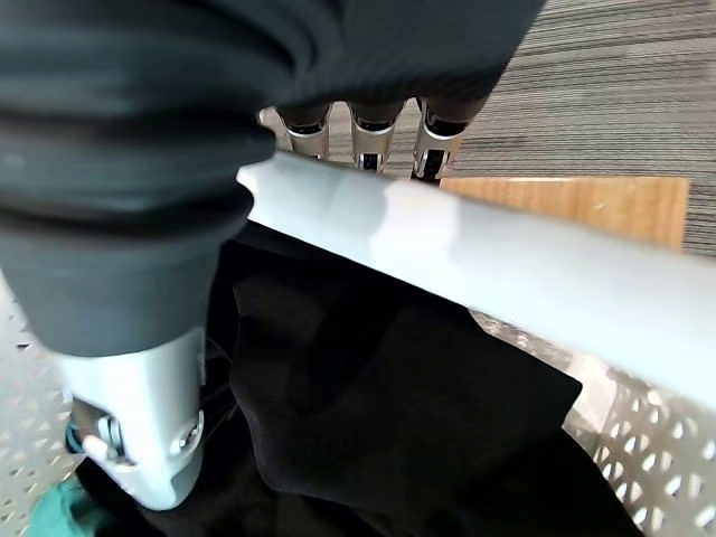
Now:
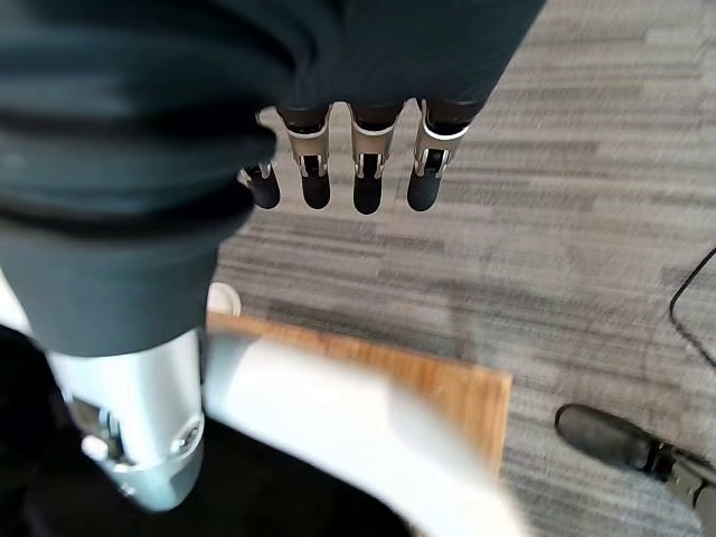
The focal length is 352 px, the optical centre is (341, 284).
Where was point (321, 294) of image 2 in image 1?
hidden
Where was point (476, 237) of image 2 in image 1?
[563, 122]
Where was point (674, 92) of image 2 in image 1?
out of view
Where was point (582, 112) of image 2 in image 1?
out of view
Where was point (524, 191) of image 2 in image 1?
[622, 59]
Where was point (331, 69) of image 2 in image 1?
on the gripper
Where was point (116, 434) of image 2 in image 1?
on the gripper
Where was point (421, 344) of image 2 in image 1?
hidden
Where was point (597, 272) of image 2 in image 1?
[713, 144]
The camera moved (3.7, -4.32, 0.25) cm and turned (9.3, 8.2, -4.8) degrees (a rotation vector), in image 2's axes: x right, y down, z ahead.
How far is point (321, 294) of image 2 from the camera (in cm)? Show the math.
Match in image 1: hidden, so can't triangulate
Estimated depth ~ 65.2 cm
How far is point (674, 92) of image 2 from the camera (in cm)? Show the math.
Match in image 1: out of view, so can't triangulate
Estimated depth ~ 53.5 cm
